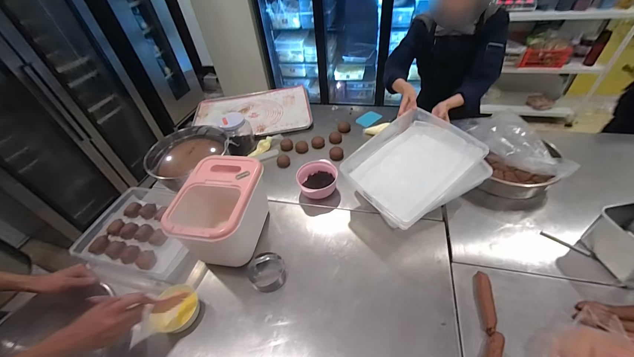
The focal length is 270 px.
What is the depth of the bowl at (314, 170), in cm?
98.5
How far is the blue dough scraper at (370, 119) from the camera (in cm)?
128.7
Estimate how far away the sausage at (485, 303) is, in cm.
67.9
